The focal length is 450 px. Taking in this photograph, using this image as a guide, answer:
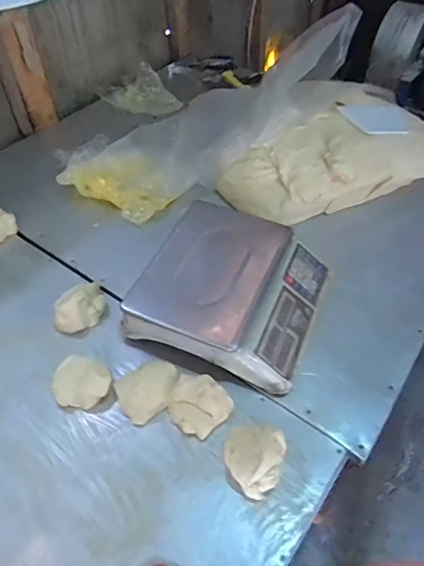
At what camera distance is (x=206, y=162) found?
1125mm

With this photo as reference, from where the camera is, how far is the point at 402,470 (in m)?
1.519

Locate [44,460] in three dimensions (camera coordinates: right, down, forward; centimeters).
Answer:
(-27.2, 28.7, 72.3)

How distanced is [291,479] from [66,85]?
1.456 meters

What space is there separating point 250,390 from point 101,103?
1.120m

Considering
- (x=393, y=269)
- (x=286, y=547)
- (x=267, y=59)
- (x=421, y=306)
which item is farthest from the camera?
(x=267, y=59)

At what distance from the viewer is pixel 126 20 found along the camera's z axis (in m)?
1.626

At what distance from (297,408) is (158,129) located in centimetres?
77.5

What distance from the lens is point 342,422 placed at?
0.764m

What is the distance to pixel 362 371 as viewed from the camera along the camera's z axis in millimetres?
835

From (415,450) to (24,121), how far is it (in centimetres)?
172.7

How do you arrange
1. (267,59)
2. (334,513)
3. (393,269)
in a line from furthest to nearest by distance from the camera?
(267,59) > (334,513) > (393,269)

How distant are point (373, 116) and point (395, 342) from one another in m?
0.725

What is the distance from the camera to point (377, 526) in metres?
1.382

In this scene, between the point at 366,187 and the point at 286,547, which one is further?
the point at 366,187

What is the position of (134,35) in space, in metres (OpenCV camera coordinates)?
(-0.290, -0.918, 1.674)

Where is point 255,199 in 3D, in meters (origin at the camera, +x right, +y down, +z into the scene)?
(0.107, -0.205, 1.101)

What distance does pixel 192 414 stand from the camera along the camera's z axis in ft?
2.414

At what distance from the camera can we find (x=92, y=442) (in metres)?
0.737

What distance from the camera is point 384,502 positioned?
4.752ft

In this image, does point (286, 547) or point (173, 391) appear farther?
point (173, 391)

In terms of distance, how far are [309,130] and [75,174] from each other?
578 millimetres

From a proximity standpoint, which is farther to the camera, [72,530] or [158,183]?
[158,183]
